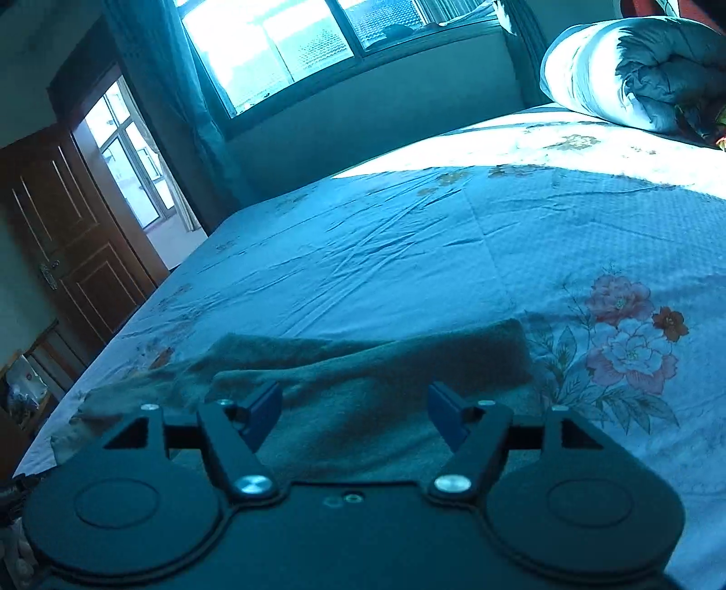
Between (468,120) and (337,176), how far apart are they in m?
0.808

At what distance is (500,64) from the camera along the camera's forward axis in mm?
1220

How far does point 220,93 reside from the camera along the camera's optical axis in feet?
5.043

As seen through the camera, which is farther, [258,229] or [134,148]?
[134,148]

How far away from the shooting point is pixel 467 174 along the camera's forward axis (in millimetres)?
558

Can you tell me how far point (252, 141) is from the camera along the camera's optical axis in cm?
158.8

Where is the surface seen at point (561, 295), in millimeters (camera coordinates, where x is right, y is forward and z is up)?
(164, 234, 12)

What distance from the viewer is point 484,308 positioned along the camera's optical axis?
267 mm

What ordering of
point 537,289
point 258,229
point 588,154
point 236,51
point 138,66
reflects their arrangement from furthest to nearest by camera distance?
point 236,51, point 138,66, point 258,229, point 588,154, point 537,289

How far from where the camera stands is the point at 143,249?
2.216 m

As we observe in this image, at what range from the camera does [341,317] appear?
34.9 cm

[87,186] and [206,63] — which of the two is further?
[87,186]

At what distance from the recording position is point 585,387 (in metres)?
0.168

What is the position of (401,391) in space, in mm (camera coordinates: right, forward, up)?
(30, 217, -54)

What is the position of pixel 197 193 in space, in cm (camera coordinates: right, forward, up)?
(-95.0, 177.8, 69.7)

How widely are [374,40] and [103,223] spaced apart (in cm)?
218.6

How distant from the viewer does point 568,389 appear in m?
0.175

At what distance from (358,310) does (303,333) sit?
6.5 centimetres

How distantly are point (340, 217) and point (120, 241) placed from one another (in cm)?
221.0

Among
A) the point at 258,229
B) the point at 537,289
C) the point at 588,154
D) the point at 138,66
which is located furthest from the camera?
the point at 138,66

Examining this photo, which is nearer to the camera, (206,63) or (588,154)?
(588,154)

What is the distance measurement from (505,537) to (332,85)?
5.908 feet

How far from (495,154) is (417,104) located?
1054mm
